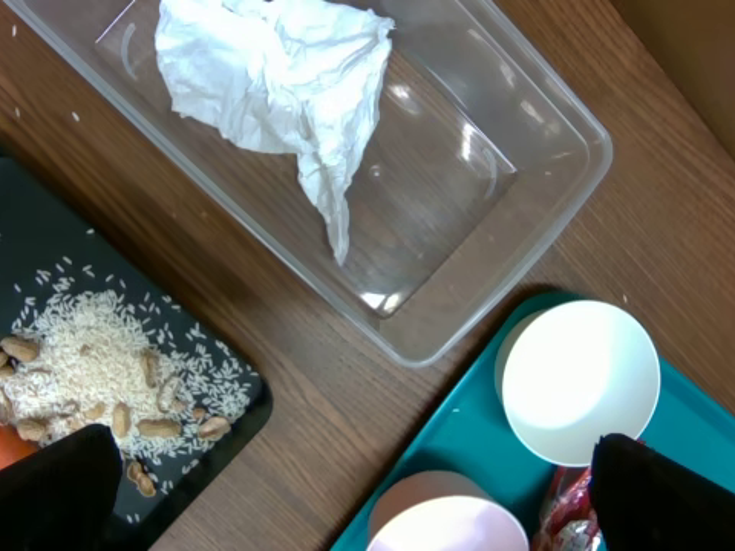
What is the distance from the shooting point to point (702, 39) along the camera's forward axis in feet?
1.188

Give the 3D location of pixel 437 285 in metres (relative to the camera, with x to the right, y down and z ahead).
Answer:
(0.054, 0.008, 0.386)

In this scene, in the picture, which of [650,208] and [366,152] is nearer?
[366,152]

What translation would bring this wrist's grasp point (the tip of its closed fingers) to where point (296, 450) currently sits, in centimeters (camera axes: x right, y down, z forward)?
(-5.2, 10.0, 28.4)

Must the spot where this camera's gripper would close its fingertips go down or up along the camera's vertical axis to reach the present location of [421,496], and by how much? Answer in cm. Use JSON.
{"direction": "down", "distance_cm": 11.9}

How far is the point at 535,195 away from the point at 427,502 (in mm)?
235

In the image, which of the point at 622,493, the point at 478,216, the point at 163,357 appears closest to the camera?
the point at 622,493

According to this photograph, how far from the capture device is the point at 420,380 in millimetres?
389

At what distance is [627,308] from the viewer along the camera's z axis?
41.0cm

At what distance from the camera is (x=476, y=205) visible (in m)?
0.386

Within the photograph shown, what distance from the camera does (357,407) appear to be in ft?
1.258

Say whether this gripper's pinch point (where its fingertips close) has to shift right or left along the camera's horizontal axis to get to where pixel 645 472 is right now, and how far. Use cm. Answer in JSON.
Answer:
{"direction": "right", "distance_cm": 4.7}

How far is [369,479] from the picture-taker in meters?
0.388

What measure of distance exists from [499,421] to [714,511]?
348mm

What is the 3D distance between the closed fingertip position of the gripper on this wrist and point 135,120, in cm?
23.7

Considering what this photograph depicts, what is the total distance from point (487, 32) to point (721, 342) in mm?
334

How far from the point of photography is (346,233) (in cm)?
36.3

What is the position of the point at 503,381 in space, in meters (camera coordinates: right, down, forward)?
(0.093, 0.073, 0.342)

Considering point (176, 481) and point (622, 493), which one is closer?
point (622, 493)

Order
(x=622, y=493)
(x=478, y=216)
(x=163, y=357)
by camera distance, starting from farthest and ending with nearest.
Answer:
(x=478, y=216)
(x=163, y=357)
(x=622, y=493)

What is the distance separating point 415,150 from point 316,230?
3.78 inches

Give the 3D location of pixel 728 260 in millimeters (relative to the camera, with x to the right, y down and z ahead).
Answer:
(304, -12, 421)

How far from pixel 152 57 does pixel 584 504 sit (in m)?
0.465

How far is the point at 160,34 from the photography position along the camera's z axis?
331 mm

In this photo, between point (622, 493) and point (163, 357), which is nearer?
point (622, 493)

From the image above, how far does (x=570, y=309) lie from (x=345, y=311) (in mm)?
167

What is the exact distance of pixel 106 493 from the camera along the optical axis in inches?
3.57
